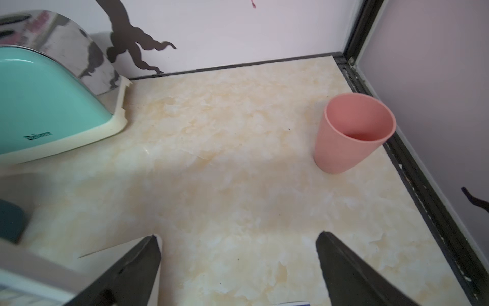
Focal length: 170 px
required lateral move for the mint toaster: Left.
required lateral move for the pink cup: Right.
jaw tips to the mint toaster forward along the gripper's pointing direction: 23.5 centimeters.
